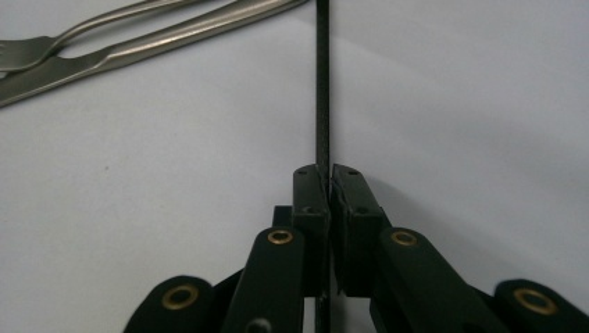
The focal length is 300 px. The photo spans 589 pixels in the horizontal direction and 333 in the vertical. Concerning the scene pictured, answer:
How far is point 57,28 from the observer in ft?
0.53

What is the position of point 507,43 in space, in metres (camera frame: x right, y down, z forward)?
(0.094, -0.054, 0.131)

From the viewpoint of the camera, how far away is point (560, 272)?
0.10 meters

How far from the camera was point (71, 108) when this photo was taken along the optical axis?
14.2 cm

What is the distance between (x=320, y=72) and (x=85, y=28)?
124 mm

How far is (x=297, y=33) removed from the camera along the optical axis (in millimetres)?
144

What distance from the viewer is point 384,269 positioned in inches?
2.56

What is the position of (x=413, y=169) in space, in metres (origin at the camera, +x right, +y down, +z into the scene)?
(0.046, 0.001, 0.115)

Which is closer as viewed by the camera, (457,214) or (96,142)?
(457,214)

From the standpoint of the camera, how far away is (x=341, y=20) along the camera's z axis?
14.4 cm

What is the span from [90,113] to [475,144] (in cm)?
16.8

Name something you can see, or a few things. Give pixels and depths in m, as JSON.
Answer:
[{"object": "thin black chopstick", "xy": [322, 83], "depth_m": 0.131}]

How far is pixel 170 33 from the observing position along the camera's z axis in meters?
0.14

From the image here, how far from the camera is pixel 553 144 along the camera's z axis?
0.11m

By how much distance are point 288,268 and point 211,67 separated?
112 mm

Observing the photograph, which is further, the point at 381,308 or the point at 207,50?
the point at 207,50

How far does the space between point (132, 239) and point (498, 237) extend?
0.13 metres
